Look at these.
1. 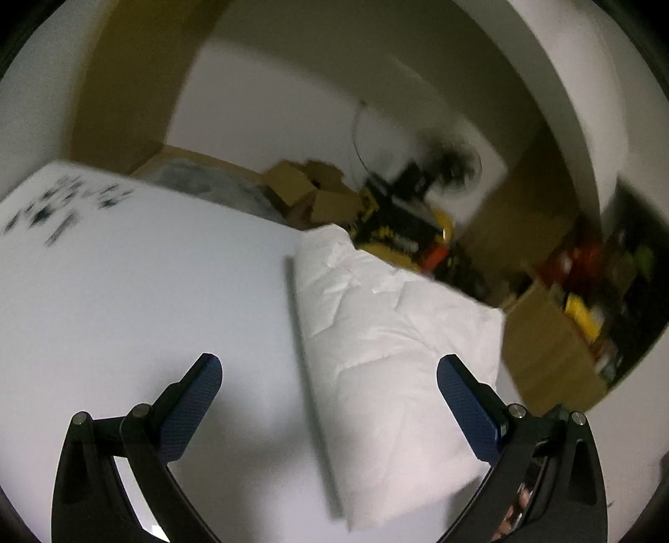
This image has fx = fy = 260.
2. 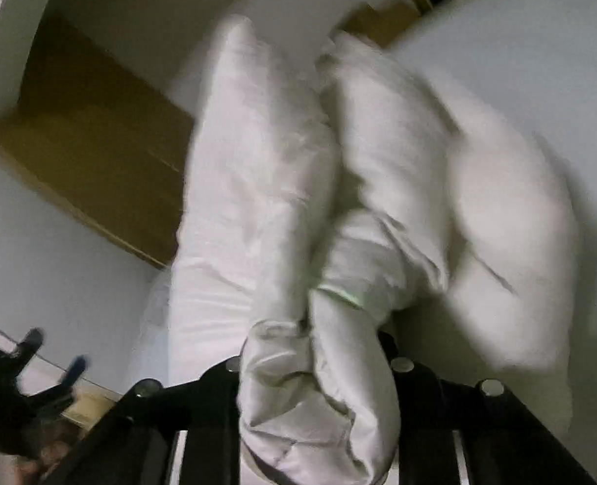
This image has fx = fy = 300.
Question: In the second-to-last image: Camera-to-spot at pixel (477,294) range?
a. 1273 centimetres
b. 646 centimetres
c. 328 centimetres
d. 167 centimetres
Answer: d.

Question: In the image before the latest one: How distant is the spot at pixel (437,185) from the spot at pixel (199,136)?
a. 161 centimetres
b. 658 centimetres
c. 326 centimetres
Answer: a.

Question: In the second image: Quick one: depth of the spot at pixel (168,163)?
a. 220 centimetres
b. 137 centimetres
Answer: b.

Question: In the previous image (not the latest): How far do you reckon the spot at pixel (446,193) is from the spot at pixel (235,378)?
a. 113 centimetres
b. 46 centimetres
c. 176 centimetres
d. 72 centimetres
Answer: c.

